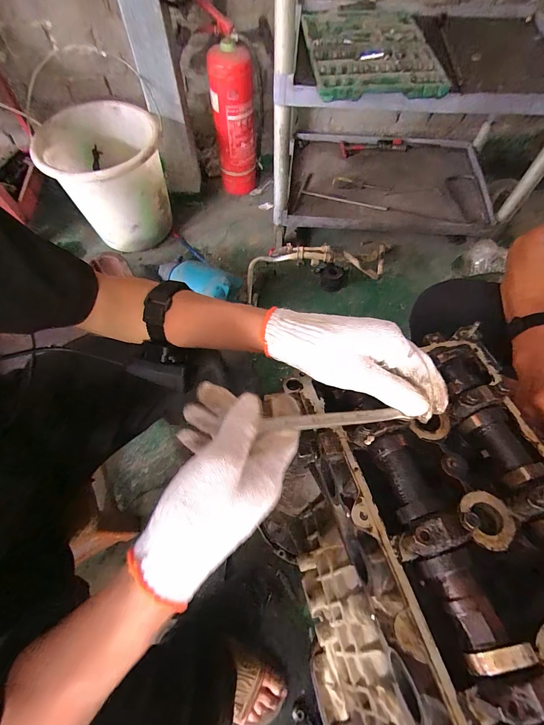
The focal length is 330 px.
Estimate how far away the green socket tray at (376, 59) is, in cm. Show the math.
Edge pixels: (309, 58), (435, 55)
Real size ≈ 28.0 cm
Size in the image = √((435 − 309)² + (58 − 55)²) = 126 px
Depth = focal length × real size / size in the image = 330 × 28.0 / 126 = 73.3 cm
